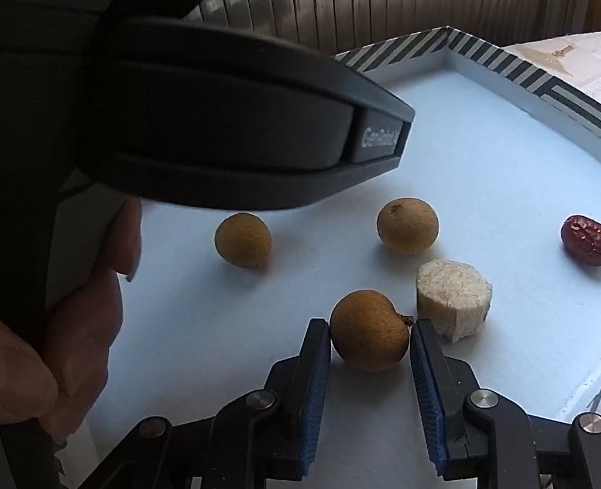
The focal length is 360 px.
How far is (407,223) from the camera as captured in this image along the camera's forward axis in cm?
13.7

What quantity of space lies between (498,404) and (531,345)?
0.065 metres

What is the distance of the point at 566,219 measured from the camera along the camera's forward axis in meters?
0.132

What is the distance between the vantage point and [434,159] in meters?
0.184

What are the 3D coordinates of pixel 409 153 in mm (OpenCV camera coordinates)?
(60, -51, 189)

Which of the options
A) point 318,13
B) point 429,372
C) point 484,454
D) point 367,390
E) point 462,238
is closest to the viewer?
point 484,454

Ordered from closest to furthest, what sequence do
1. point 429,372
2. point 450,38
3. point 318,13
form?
point 429,372 → point 450,38 → point 318,13

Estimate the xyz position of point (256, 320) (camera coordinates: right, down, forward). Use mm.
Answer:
(-19, 31, 146)

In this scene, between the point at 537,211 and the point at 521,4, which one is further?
the point at 521,4

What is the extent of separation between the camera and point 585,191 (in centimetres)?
15.2

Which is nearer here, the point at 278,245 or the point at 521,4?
the point at 278,245

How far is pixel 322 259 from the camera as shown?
0.158 m

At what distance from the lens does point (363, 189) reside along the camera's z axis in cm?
17.8

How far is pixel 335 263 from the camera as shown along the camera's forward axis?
15.5 centimetres

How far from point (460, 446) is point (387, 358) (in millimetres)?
48

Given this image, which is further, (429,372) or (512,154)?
(512,154)

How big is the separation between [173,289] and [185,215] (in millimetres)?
46

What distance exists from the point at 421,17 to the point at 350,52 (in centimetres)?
23.5

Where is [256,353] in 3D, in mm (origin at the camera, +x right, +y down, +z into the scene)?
(-18, 42, 137)

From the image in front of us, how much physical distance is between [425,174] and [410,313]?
0.081m

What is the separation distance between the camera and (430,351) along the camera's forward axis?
9.3 cm

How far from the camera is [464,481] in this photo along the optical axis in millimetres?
92

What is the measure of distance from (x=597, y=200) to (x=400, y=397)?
0.153 metres
